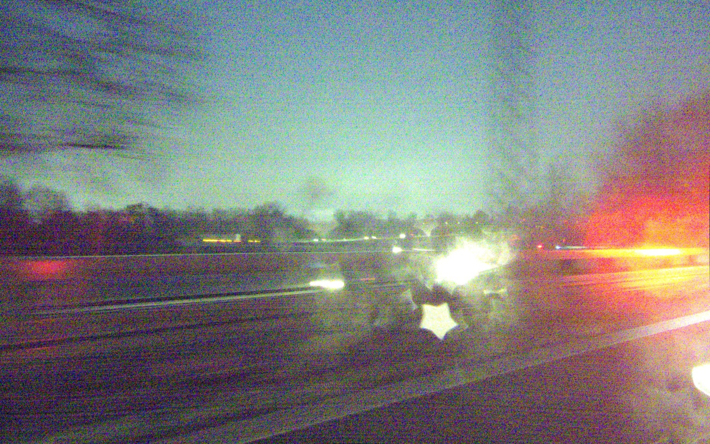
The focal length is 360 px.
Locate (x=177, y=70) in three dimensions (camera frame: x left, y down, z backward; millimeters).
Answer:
(634, -523, -1281)

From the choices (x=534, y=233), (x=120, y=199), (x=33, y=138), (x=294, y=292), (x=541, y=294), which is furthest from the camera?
(x=294, y=292)

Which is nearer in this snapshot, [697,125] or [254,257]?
[254,257]

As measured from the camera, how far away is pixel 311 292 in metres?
21.2

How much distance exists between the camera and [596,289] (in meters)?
6.89

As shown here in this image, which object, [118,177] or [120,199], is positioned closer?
[118,177]

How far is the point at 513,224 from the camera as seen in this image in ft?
68.6

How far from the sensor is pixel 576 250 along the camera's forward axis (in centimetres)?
660

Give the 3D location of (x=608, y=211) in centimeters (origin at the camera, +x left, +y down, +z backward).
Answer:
(-2414, -123, -3506)

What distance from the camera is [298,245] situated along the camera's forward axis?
12.8ft

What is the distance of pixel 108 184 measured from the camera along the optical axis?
11.2 m

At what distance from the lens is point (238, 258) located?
11.9 ft

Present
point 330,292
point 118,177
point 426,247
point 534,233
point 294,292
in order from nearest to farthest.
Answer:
point 426,247, point 118,177, point 534,233, point 294,292, point 330,292

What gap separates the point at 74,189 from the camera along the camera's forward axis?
11092 millimetres

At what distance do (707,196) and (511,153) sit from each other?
15772 millimetres

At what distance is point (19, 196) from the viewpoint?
10.4 metres

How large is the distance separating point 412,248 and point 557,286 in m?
2.90

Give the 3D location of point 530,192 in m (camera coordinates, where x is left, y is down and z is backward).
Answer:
(-9.06, -1.64, -19.10)

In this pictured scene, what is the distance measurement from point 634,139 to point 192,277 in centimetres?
3271

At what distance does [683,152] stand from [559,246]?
2639 cm

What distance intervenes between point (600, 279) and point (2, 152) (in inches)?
474

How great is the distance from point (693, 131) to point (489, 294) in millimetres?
29889

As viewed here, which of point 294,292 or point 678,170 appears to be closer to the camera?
point 294,292
